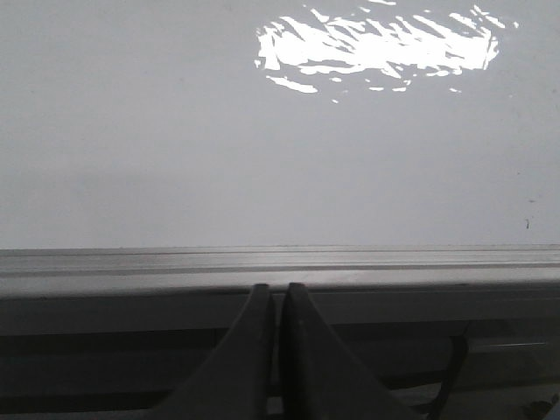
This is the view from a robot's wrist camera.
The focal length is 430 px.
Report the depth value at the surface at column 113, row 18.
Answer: Maybe 190 millimetres.
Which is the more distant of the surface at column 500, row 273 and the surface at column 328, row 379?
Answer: That's the surface at column 500, row 273.
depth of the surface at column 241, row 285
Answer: Close to 175 millimetres.
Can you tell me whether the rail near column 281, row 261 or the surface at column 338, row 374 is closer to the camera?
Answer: The surface at column 338, row 374.
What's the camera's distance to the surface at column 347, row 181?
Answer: Estimated at 196 millimetres.
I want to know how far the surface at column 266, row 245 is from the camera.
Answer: Its depth is about 187 millimetres.
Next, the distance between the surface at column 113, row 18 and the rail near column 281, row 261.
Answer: That's roughly 128 millimetres.
